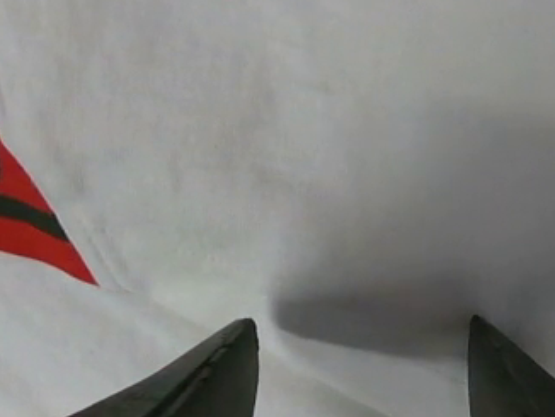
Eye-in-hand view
From where the picture was taken, the spot at (406, 159) is about 135 millimetres away.
Out of the spot at (96, 24) and the spot at (266, 378), the one further from the camera is the spot at (266, 378).
The z-distance from the camera to the spot at (382, 228) is 144 millimetres.
Measured from the camera, the spot at (326, 211) is 149 millimetres away.
The distance from the camera to the spot at (242, 223) is 160 millimetres.
The 3D distance between the spot at (96, 24) and the spot at (242, 223) comes to 53 millimetres.
The spot at (232, 159) appears at a camera distance of 153 millimetres.
